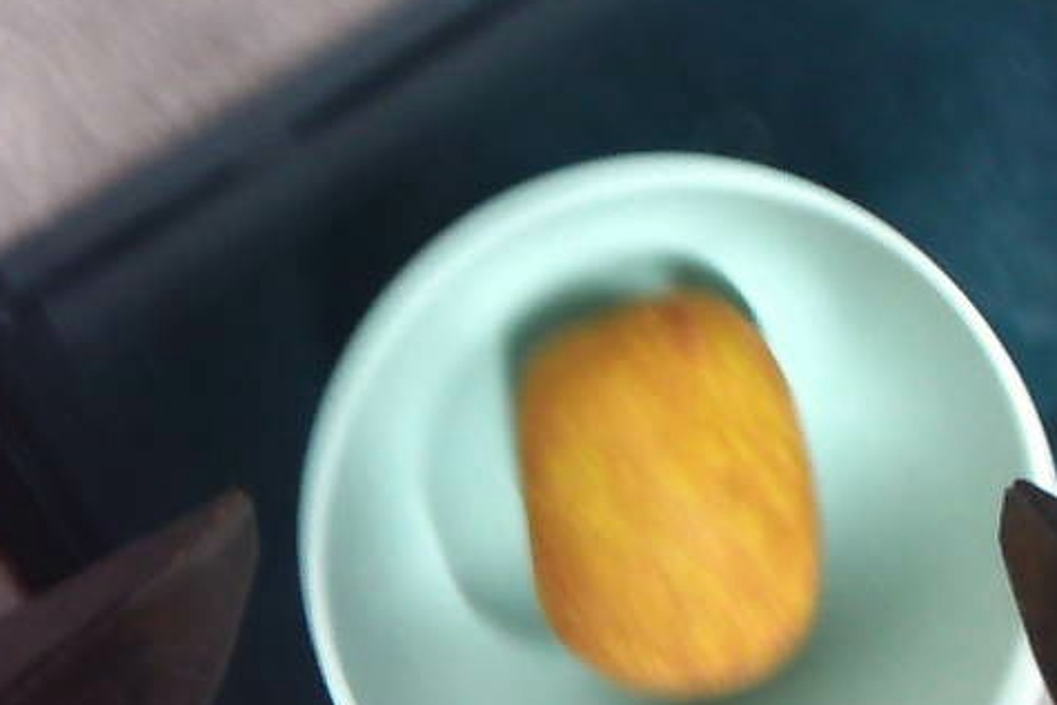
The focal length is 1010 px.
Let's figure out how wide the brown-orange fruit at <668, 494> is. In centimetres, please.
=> 5.4 cm
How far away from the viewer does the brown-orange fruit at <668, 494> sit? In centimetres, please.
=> 18.1 cm
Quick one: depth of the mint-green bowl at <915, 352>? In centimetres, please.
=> 18.4 cm
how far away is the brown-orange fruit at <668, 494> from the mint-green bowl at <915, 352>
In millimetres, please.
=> 52 mm
